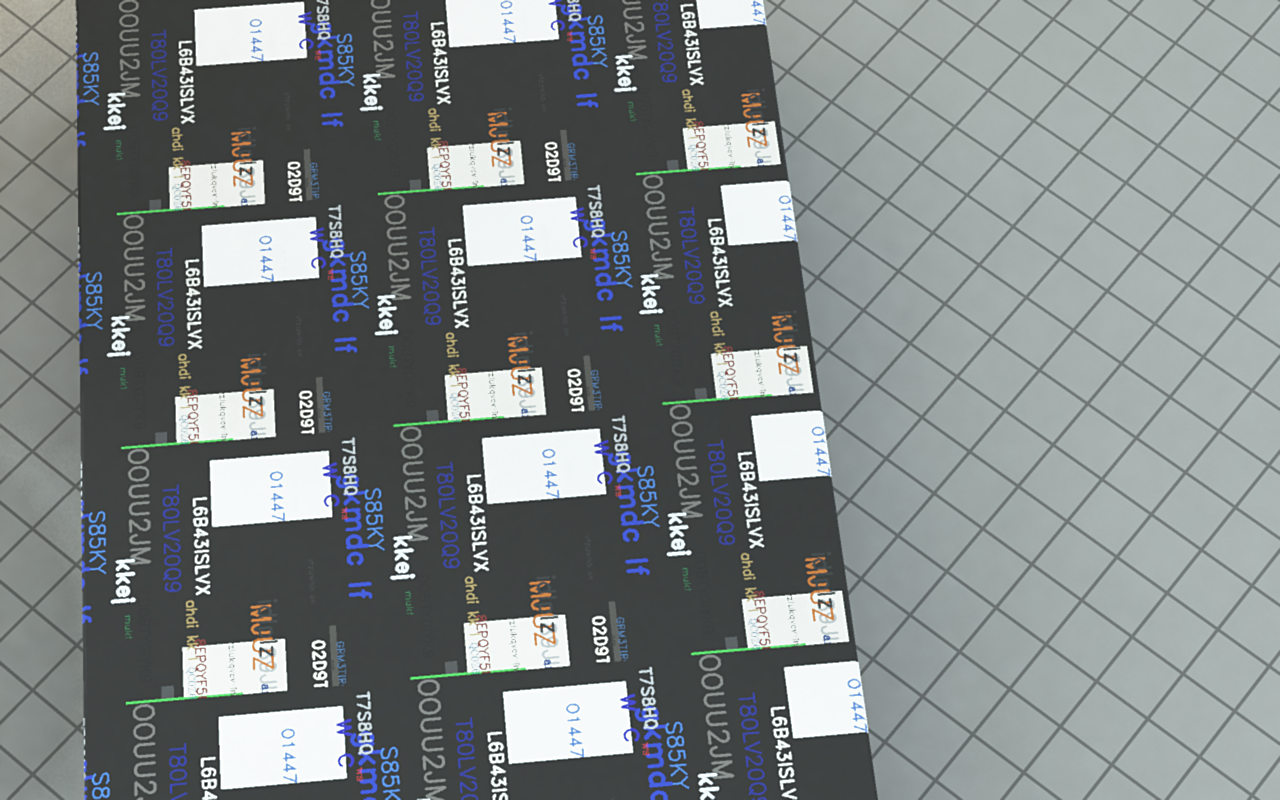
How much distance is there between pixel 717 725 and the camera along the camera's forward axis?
21.77 inches

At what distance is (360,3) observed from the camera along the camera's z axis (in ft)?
2.064

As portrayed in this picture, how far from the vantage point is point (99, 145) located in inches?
24.06

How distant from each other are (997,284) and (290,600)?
0.662 ft

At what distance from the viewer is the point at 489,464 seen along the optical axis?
0.578 m

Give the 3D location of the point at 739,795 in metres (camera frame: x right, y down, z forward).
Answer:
(0.019, 0.077, 0.546)

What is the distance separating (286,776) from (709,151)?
167 millimetres

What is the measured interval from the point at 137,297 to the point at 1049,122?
0.235m

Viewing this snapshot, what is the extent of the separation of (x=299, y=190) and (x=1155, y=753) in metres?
0.226

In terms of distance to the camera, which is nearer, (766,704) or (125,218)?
(766,704)

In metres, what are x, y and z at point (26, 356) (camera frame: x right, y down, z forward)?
(-0.145, -0.010, 0.658)

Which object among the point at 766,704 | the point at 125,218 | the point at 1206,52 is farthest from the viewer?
the point at 1206,52

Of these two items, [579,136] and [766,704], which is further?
[579,136]

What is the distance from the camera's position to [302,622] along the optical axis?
22.10 inches

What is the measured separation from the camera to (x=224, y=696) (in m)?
0.554

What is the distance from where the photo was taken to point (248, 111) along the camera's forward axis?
616mm

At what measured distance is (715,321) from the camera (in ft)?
1.948

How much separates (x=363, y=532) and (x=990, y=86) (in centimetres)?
21.8

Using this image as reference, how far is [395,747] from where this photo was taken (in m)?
0.550

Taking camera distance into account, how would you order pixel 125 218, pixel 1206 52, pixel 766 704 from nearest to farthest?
pixel 766 704, pixel 125 218, pixel 1206 52

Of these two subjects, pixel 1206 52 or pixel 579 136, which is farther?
pixel 1206 52

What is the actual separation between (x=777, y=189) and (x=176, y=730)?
175 mm

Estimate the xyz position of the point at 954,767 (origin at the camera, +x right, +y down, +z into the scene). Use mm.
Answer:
(69, 81, 616)
